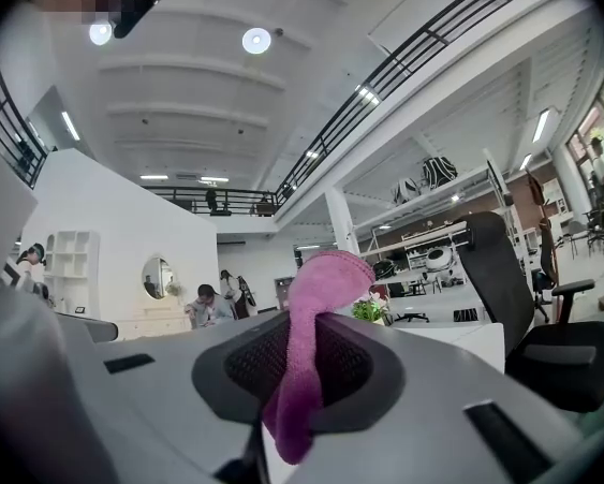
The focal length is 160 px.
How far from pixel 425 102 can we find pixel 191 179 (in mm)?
7398

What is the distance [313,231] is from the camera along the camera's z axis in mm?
5733

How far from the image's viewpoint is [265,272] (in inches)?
205.36

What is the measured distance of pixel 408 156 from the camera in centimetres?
231.2

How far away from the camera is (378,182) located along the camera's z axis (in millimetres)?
3202

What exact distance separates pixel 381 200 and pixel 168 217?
4794 mm

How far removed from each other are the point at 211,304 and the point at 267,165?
5.00 meters

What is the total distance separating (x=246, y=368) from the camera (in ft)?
0.21

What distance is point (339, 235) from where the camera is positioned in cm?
253.4

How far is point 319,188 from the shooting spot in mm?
2923

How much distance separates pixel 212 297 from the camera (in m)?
1.80

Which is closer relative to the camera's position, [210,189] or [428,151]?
[428,151]

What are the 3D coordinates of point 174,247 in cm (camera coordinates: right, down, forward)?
(-191.7, 10.4, 208.8)

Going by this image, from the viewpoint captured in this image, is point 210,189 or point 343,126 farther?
point 210,189

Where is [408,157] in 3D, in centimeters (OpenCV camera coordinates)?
(188.8, -148.5, 234.2)

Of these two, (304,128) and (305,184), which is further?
(304,128)

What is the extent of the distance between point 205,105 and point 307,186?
4023mm
